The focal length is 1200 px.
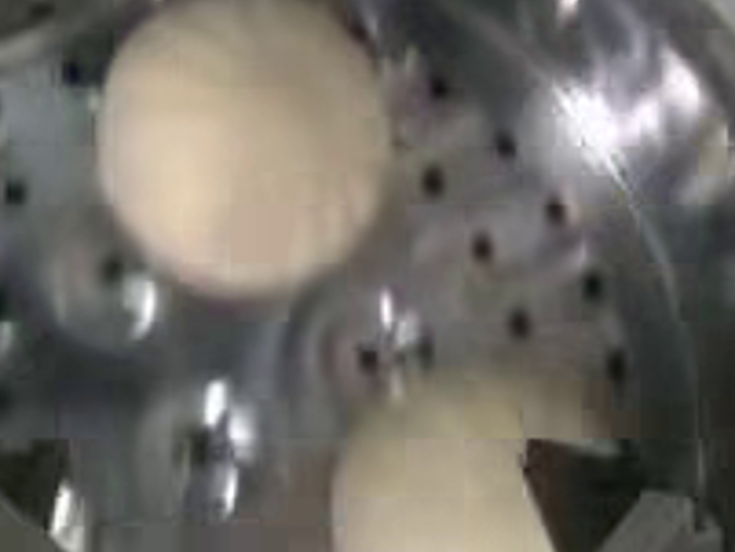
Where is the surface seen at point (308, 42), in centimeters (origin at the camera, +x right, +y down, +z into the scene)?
(-1.5, -5.6, 28.3)

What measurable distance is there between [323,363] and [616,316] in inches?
3.27

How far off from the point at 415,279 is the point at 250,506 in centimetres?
7.4

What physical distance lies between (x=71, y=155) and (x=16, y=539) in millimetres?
158

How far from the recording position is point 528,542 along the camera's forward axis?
282 mm

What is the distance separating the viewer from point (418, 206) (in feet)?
1.08

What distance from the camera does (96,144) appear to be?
12.12 inches

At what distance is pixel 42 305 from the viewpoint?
30.2 cm

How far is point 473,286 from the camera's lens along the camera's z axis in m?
0.33

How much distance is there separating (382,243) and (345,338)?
27mm

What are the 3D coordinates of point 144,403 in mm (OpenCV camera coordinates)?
(-58, 33, 307)

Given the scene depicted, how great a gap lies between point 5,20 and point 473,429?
6.26 inches

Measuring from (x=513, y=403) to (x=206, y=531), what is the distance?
85 millimetres

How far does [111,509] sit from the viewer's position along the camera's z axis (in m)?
0.30

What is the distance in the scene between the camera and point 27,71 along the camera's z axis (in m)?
0.30

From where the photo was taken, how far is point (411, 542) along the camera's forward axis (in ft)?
0.95

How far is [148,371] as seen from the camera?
1.011ft

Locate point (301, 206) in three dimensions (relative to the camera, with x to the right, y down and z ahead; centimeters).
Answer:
(-1.6, -1.7, 28.3)
